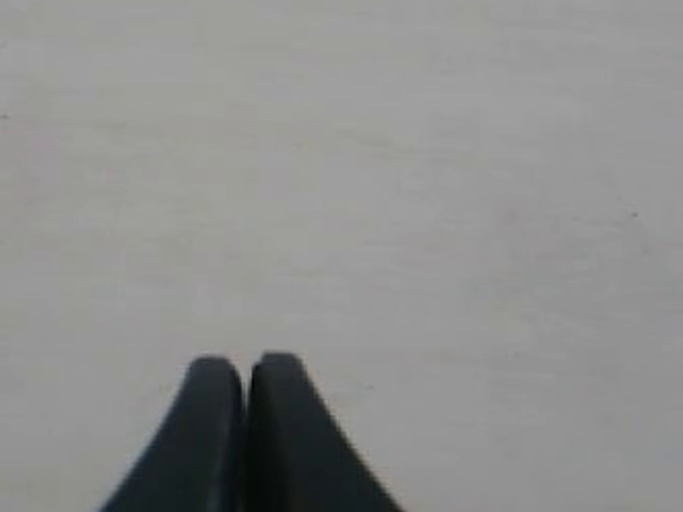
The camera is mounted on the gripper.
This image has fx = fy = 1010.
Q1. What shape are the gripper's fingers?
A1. They are tapered, getting narrower toward rounded tips.

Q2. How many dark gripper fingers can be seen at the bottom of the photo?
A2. Two

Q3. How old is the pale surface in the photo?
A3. I can't tell the age of the surface from a photo.

Q4. Guess how far the table seen at x=465, y=118 is from the lens.
A4. 19.6 inches

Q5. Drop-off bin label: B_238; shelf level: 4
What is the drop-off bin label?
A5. B_238

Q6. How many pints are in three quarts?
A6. Six pints

